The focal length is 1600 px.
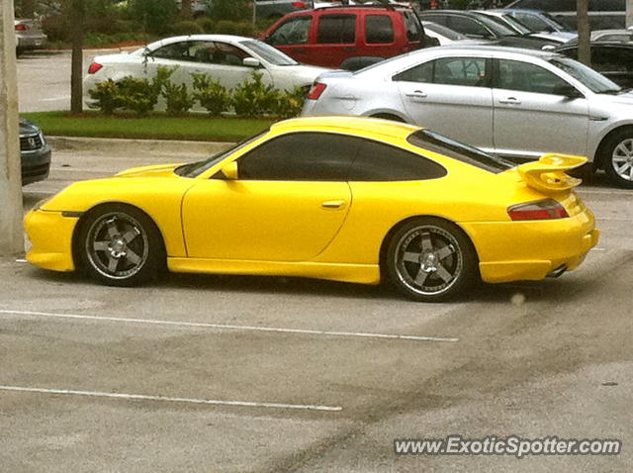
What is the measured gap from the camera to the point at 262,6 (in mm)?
51750

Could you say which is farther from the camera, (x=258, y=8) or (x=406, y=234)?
(x=258, y=8)

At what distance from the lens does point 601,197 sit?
1759 cm

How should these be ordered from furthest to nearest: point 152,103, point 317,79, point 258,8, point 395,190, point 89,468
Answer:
point 258,8
point 152,103
point 317,79
point 395,190
point 89,468

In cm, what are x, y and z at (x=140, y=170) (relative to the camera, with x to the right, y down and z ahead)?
(-137, -51, 1250)

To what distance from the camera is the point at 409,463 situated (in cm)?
720

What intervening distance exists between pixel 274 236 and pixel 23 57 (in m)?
34.1

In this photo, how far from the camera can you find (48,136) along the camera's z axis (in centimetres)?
2278

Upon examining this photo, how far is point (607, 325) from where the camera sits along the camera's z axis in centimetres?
1052

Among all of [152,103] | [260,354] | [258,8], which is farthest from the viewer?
[258,8]

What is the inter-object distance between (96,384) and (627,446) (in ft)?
9.84

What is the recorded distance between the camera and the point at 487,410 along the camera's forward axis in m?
8.18

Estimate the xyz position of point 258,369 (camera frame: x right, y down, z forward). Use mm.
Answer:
(-333, 765, 9195)

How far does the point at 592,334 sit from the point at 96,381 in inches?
128

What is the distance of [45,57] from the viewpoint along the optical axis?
4462 centimetres

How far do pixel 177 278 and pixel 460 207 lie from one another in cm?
249

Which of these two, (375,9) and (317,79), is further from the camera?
(375,9)

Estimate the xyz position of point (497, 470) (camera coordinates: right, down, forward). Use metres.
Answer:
(0.80, 1.04, 7.09)

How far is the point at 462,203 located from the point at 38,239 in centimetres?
332

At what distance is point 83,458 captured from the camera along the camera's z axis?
7297mm

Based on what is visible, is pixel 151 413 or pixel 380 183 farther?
pixel 380 183

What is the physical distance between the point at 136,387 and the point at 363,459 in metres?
1.91

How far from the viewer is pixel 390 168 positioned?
1163cm
